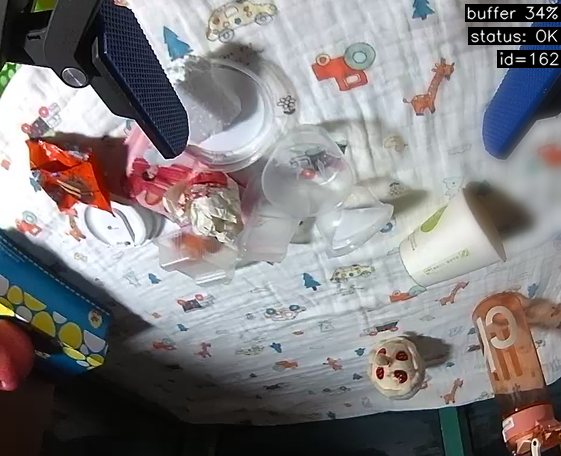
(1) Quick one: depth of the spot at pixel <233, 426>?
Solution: Approx. 80.3 cm.
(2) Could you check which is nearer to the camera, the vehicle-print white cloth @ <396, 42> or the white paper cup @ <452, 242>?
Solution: The vehicle-print white cloth.
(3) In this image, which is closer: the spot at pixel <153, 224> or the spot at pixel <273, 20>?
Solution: The spot at pixel <273, 20>.
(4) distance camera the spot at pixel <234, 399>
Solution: Approx. 68.6 cm.
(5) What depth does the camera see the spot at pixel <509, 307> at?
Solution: Approx. 38.9 cm.
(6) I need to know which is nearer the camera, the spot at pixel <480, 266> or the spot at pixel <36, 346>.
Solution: The spot at pixel <480, 266>.
